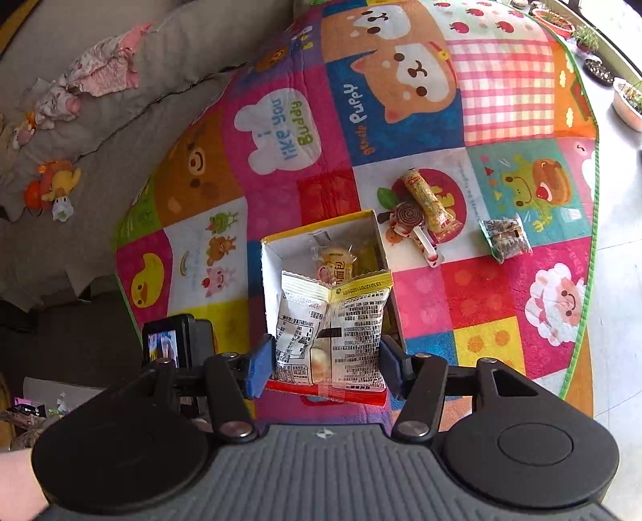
Comparing how far the surface at (338, 360) and the surface at (428, 275) are from the camera, the nearer is the surface at (338, 360).
In camera coordinates, the candy tube at (427, 200) has a depth of forty-one centimetres.
The depth of the swirl lollipop at (407, 217) is forty-three centimetres.
The surface at (264, 229) appears at a camera distance of forty-nine centimetres.
The estimated depth of the surface at (508, 325) from the camera is thirty-six centimetres.
Judging by eye, the surface at (120, 336) is one hundred seven centimetres from the camera.
The distance from the camera to the surface at (427, 329) is thirty-nine centimetres.
The surface at (453, 400) lies at roughly thirty-four centimetres from the camera.
